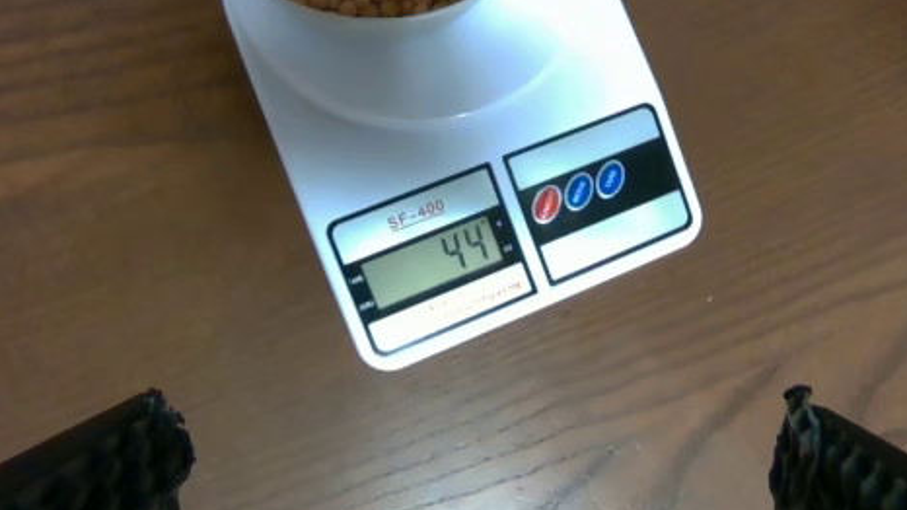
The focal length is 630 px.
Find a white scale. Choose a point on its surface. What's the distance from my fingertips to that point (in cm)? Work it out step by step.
Where the fingertips would meet: at (480, 440), depth ≈ 9.5 cm
White scale: at (473, 135), depth ≈ 24.8 cm
Ahead = object depth - fingertip depth = 24.8 - 9.5 = 15.3 cm
Right of the fingertips ≈ -0.4 cm
Down from the fingertips ≈ -6.6 cm
Straight-line distance = sqrt(ahead^2 + right^2 + down^2) = sqrt(15.3^2 + (-0.4)^2 + (-6.6)^2) = 16.7 cm
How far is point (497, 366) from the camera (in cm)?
26.3
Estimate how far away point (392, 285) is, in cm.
24.2
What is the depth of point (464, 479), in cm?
25.6
